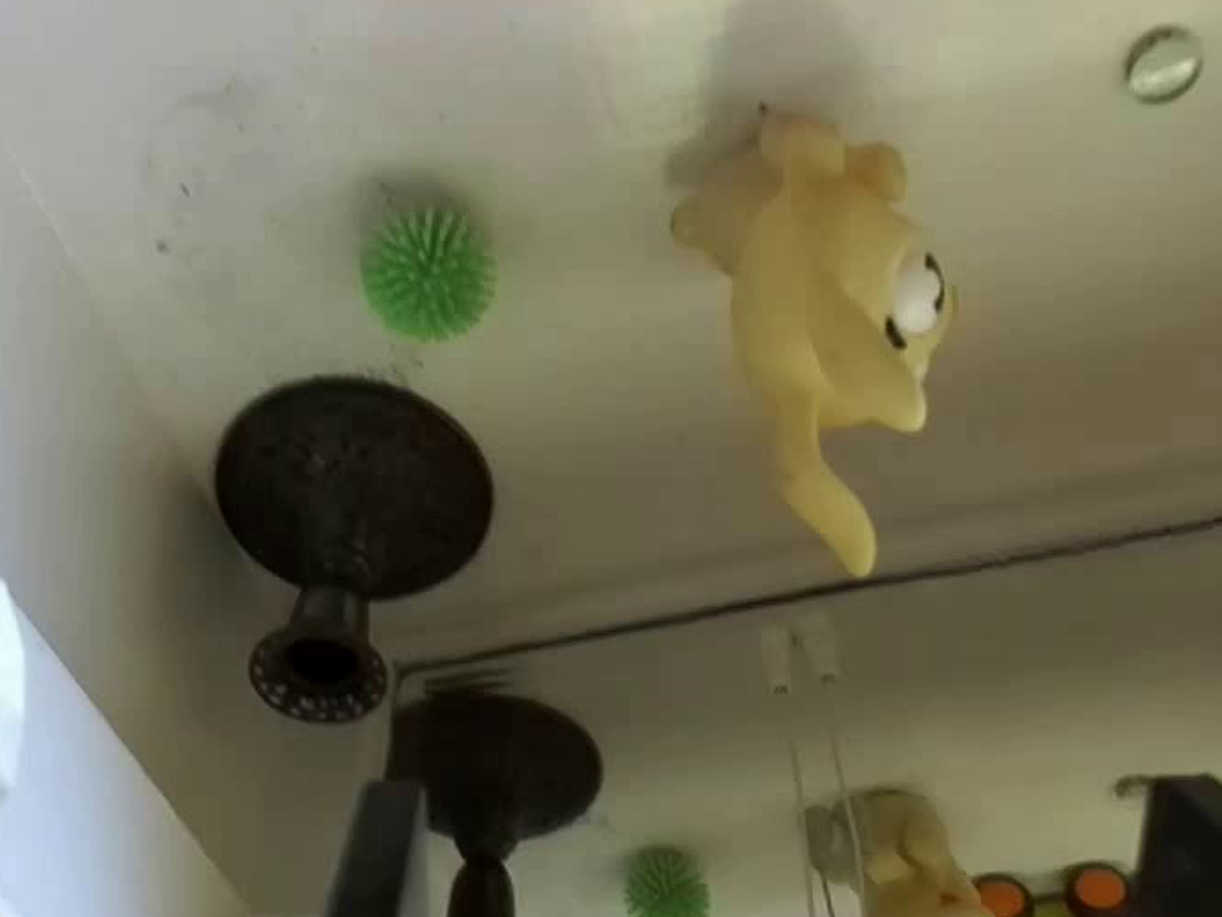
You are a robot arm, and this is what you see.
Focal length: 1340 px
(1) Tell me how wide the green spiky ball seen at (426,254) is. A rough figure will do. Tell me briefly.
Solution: 4 cm
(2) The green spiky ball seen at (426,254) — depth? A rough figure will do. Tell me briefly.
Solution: I'd estimate 36 cm.
